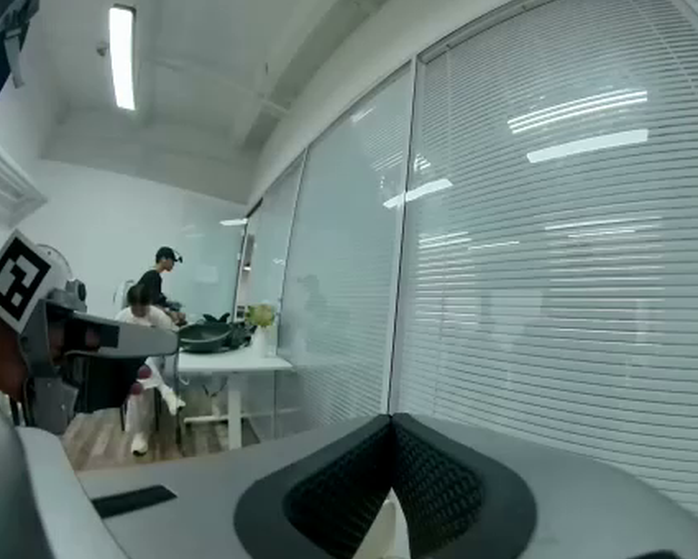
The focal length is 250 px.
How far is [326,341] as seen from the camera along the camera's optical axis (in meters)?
1.073

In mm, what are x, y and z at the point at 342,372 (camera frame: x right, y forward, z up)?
(-33, 947, -362)

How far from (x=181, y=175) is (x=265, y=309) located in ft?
7.313

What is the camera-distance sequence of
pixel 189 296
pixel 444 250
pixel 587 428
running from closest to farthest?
pixel 587 428 → pixel 444 250 → pixel 189 296

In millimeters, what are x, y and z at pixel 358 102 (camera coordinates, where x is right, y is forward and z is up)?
(17, 1158, 923)

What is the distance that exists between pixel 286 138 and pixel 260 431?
228.5cm

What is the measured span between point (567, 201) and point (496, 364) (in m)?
0.399

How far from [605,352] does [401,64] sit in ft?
4.287

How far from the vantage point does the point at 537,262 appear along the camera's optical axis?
432mm

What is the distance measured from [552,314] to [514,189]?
31.1 centimetres

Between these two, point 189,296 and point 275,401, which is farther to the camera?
point 189,296

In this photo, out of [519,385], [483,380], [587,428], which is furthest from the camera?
[483,380]

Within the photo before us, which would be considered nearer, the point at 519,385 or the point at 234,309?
the point at 519,385

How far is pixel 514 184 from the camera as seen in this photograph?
494mm

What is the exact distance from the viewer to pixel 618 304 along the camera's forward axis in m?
0.286

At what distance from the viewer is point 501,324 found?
484 millimetres

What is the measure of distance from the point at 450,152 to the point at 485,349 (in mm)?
587

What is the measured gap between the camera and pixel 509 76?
0.519 meters

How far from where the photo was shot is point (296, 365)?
1273mm

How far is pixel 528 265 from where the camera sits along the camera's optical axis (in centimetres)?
45.1

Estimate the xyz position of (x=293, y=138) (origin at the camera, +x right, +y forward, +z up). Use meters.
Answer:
(-0.456, 1.791, 1.064)

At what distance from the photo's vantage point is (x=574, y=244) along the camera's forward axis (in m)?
0.370
